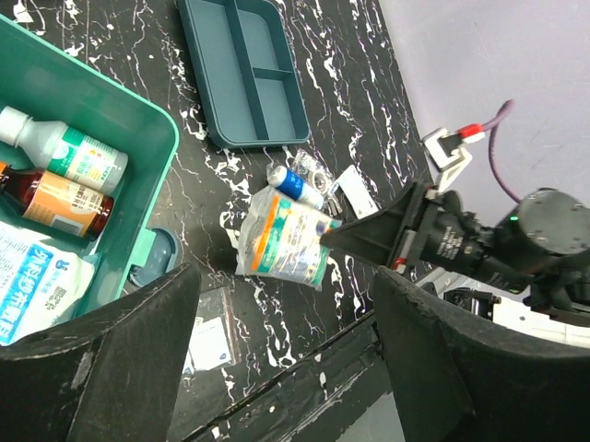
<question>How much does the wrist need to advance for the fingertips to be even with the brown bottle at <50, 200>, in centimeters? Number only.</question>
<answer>11.7</answer>
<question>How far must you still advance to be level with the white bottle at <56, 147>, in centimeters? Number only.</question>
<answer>15.7</answer>
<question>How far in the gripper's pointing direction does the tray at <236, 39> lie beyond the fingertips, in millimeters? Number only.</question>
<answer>425</answer>
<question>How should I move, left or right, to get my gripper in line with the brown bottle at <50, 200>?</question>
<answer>left</answer>
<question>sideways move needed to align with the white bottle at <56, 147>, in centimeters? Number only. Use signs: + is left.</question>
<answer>+19.3</answer>
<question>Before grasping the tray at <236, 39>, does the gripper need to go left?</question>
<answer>Yes.</answer>
